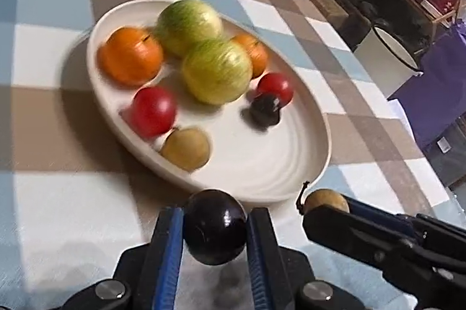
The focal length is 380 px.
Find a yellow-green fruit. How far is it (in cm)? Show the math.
Pixel: (216, 70)
Edges: (181, 72), (251, 72)
Span in the image = 251 − 181 = 70 px
Real span ≈ 5.1 cm
Depth = focal length × real span ÷ span in the image = 380 × 5.1 ÷ 70 = 27.7 cm
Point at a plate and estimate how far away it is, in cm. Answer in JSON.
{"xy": [268, 165], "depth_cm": 28.2}
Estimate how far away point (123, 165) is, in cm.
22.5
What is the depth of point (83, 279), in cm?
16.7
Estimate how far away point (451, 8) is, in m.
1.321
